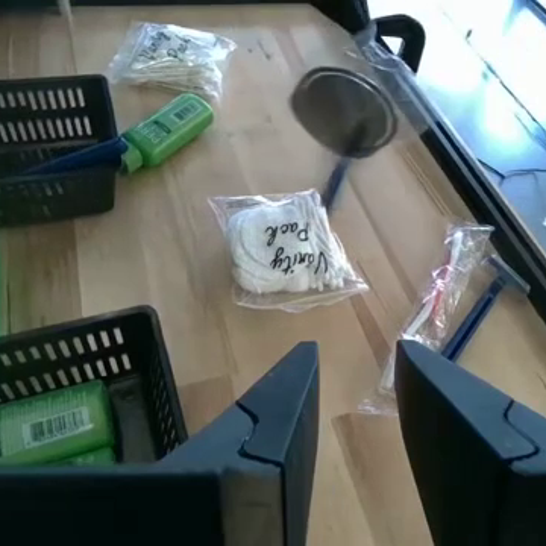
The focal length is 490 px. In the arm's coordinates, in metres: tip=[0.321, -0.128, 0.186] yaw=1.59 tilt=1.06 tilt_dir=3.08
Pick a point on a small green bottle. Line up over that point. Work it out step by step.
Small green bottle: pixel (50, 426)
Spot straight below the gripper: (290, 541)
Error right in the picture: about -0.126 m
Error up in the picture: about 0.042 m
Picture right, in the arm's axes = (cos(yaw), sin(yaw)) = (cos(1.59), sin(1.59)) = (-0.019, 1.000)
Picture up, in the arm's axes = (-sin(yaw), cos(yaw)) = (-1.000, -0.019)
Move = error right * picture right + error up * picture up = -0.126 * (-0.019, 1.000) + 0.042 * (-1.000, -0.019) = (-0.040, -0.127) m
Goal = tip + move = (0.321, -0.128) + (-0.040, -0.127) = (0.281, -0.255) m
Length of the move = sqrt((-0.040)^2 + (-0.127)^2) = 0.133 m
Already lined up (within 0.02 m)? 0.133 >= 0.02, so no
